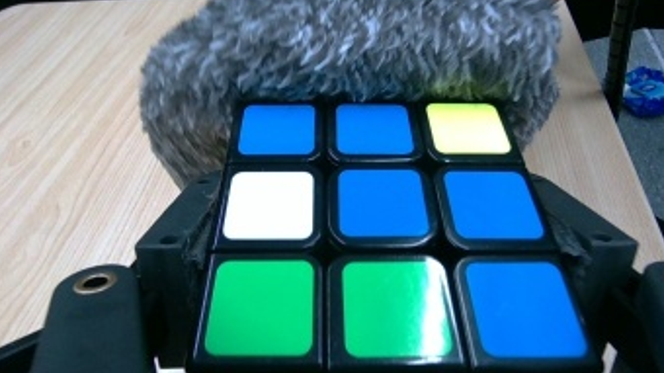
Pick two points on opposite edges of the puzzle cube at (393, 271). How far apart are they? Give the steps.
True size ≈ 5.9 cm
Endpoints: (204, 271), (561, 271)
Size in pixels = 561 - 204 = 357 px
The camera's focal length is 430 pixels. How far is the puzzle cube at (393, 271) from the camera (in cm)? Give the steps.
Depth = focal length * true size / size in pixels = 430 * 5.9 / 357 = 7.1 cm
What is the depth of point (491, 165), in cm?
8.4
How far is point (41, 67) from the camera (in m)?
0.394
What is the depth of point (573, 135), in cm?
26.7
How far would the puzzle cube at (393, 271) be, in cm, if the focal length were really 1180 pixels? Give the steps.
Depth = focal length * true size / size in pixels = 1180 * 5.9 / 357 = 19.5 cm
